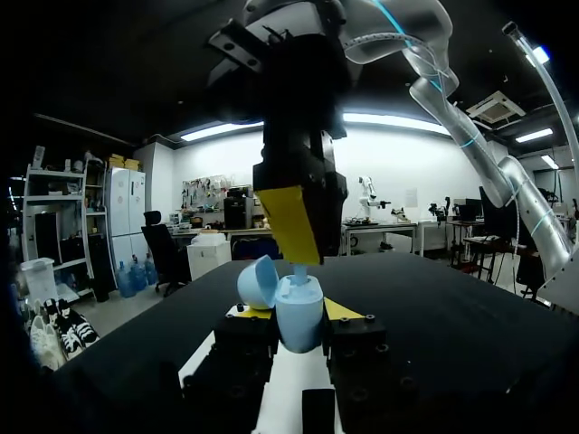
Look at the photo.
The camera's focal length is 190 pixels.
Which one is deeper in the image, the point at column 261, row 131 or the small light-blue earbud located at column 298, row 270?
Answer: point at column 261, row 131
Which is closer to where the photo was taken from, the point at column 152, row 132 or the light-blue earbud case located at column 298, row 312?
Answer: light-blue earbud case located at column 298, row 312
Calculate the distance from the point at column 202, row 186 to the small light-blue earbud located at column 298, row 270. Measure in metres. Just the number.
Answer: 3.69
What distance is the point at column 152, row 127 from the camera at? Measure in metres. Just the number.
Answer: 2.59
